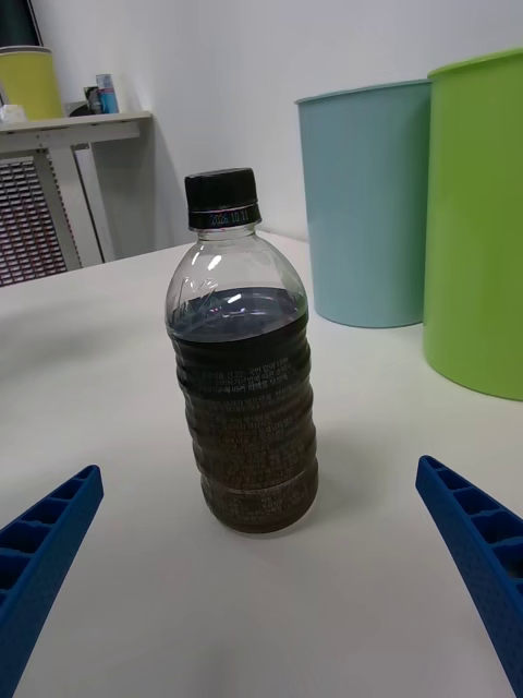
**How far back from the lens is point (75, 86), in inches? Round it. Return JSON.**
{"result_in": 79}

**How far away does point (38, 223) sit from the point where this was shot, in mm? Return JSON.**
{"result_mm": 2840}

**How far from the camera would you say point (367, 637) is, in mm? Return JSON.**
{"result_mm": 179}

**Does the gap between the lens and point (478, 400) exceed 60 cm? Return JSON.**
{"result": false}

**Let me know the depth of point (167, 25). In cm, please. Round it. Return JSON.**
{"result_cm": 106}

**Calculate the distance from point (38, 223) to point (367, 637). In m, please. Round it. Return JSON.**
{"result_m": 3.21}

